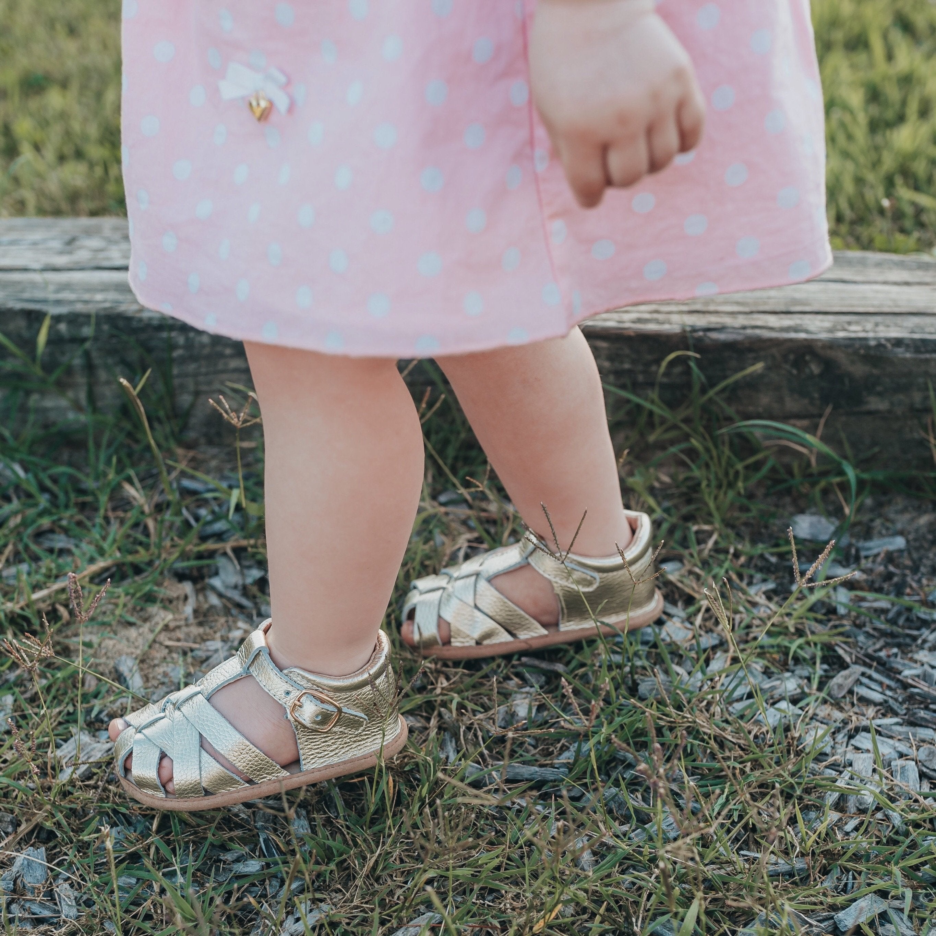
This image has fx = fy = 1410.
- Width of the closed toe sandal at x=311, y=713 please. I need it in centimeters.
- About 7.3 centimeters, judging by the image.
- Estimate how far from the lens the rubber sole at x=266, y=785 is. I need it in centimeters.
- 67.9 centimeters, roughly.
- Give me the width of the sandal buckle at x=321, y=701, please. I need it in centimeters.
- My estimate is 1.8 centimeters.
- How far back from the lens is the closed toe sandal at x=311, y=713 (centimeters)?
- Depth: 67.2 centimeters.
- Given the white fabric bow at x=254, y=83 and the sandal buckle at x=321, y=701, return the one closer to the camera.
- The nearer one is the white fabric bow.
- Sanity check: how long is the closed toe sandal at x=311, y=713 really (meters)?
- Approximately 0.137 meters.
